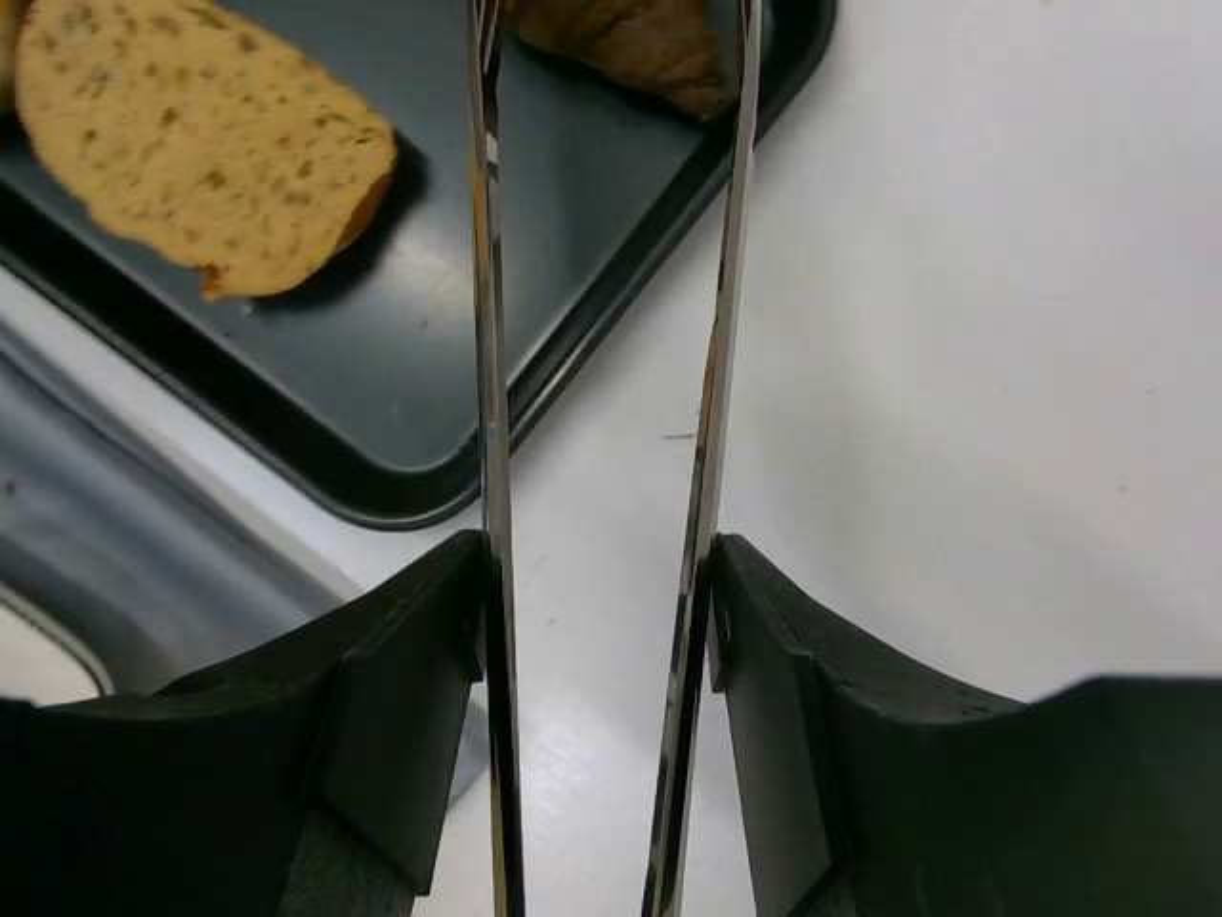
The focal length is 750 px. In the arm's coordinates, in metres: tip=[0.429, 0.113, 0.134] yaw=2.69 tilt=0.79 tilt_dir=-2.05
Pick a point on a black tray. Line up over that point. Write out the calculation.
Black tray: at (340, 377)
Where the gripper would land: (602, 481)
Offset right in the picture ≈ -0.091 m
Offset up in the picture ≈ 0.036 m
Picture right, in the arm's axes = (cos(yaw), sin(yaw)) = (cos(2.69), sin(2.69)) = (-0.900, 0.436)
Picture up, in the arm's axes = (-sin(yaw), cos(yaw)) = (-0.436, -0.900)
Move = offset right · picture right + offset up · picture up = -0.091 · (-0.900, 0.436) + 0.036 · (-0.436, -0.900) = (0.066, -0.072) m
Target = tip + move = (0.429, 0.113) + (0.066, -0.072) = (0.495, 0.041) m
Distance to move = √(0.066² + (-0.072)²) = 0.098 m
Lined up before moving (within 0.02 m)? 0.098 ≥ 0.02, so no
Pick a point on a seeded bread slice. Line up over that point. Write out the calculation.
Seeded bread slice: at (205, 142)
Where the gripper would land: (602, 481)
Offset right in the picture ≈ -0.122 m
Offset up in the picture ≈ 0.107 m
Picture right, in the arm's axes = (cos(yaw), sin(yaw)) = (cos(2.69), sin(2.69)) = (-0.900, 0.436)
Picture up, in the arm's axes = (-sin(yaw), cos(yaw)) = (-0.436, -0.900)
Move = offset right · picture right + offset up · picture up = -0.122 · (-0.900, 0.436) + 0.107 · (-0.436, -0.900) = (0.063, -0.149) m
Target = tip + move = (0.429, 0.113) + (0.063, -0.149) = (0.492, -0.036) m
Distance to move = √(0.063² + (-0.149)²) = 0.162 m
Lined up before moving (within 0.02 m)? 0.162 ≥ 0.02, so no
